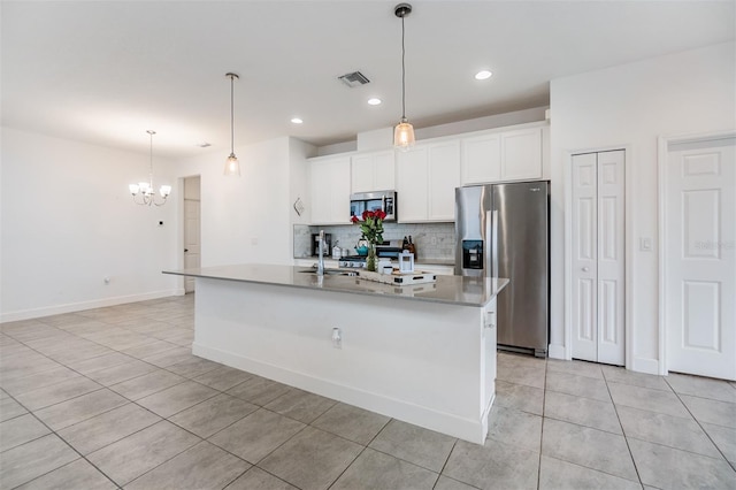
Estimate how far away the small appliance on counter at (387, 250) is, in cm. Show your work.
Opposite edges: (376, 249), (402, 249)
Physical span ~ 38.0 cm
Span in the image = 402 - 376 = 26 px
Focal length ~ 340 px
Depth = focal length * physical span / span in the image = 340 * 38.0 / 26 = 496.9 cm
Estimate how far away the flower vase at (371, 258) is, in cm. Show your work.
Opposite edges: (372, 243), (370, 271)
Physical span ~ 22.4 cm
Span in the image = sqrt((372 - 370)**2 + (271 - 243)**2) = 28 px
Depth = focal length * physical span / span in the image = 340 * 22.4 / 28 = 272.0 cm
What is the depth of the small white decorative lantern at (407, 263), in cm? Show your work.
Opposite edges: (405, 249), (407, 273)
Physical span ~ 17.7 cm
Span in the image = sqrt((407 - 405)**2 + (273 - 249)**2) = 24 px
Depth = focal length * physical span / span in the image = 340 * 17.7 / 24 = 250.8 cm
